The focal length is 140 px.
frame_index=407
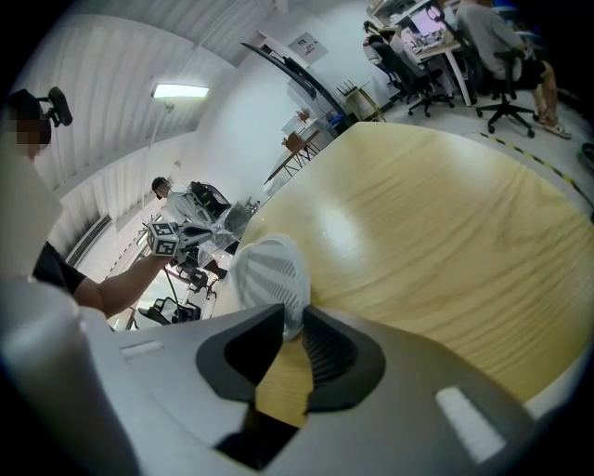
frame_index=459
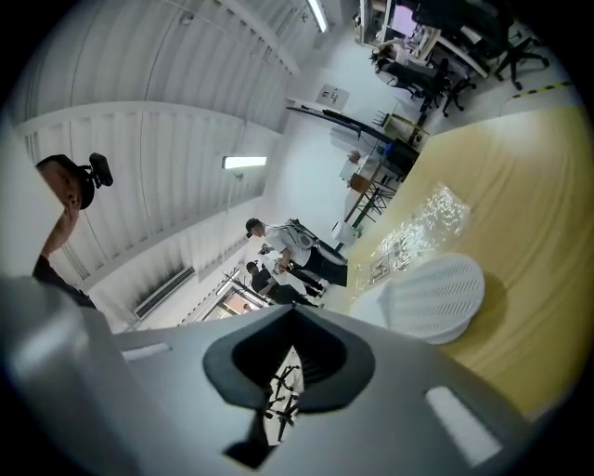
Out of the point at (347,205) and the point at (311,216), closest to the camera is the point at (347,205).
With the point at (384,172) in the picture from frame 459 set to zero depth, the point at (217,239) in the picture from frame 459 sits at 102 cm.
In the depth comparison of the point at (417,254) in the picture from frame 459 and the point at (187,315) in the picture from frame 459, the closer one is the point at (417,254) in the picture from frame 459.
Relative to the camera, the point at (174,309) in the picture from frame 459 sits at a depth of 269 cm.
